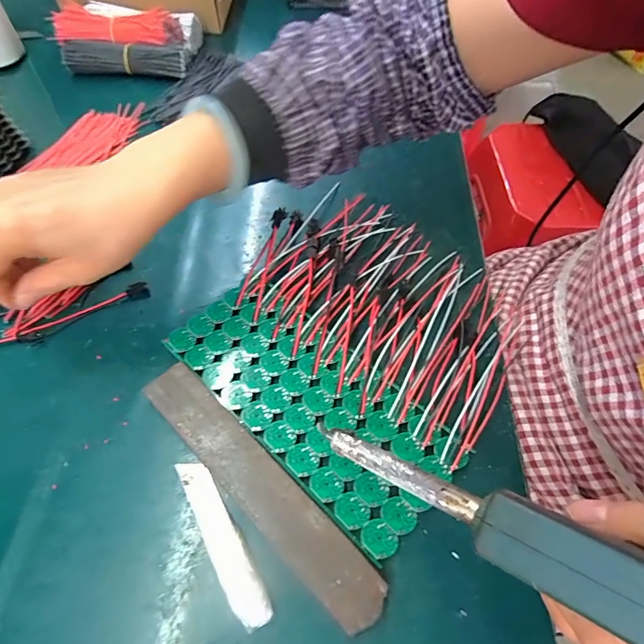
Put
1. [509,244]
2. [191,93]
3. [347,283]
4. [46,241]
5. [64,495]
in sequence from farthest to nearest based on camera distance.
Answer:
[509,244] → [191,93] → [347,283] → [64,495] → [46,241]

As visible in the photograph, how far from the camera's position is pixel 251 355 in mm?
311

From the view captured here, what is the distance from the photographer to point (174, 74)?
512mm

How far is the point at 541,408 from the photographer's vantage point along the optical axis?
13.50 inches

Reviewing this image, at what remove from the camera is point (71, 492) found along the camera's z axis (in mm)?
259

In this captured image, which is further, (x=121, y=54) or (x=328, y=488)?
(x=121, y=54)

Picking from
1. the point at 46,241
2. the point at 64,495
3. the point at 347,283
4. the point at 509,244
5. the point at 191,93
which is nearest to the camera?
the point at 46,241

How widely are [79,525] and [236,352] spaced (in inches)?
5.99

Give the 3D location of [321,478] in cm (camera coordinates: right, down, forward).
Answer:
(-0.1, 10.2, 26.4)

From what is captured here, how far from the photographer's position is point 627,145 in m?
0.73

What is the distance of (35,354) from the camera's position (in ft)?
1.02

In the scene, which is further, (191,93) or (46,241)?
(191,93)

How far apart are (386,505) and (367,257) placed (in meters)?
0.20

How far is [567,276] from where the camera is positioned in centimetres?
36.8

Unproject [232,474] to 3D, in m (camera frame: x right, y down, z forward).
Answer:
(-0.057, 0.098, 0.256)

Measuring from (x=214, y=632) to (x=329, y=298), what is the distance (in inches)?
9.22

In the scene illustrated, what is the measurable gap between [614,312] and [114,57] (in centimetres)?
58.7

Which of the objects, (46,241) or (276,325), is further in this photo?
(276,325)

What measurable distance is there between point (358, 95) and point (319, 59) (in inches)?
1.29

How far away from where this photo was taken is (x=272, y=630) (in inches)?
8.86

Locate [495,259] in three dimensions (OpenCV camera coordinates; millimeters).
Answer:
(199, -70, 497)

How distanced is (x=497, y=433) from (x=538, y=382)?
0.281ft

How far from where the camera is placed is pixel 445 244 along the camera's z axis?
1.270ft
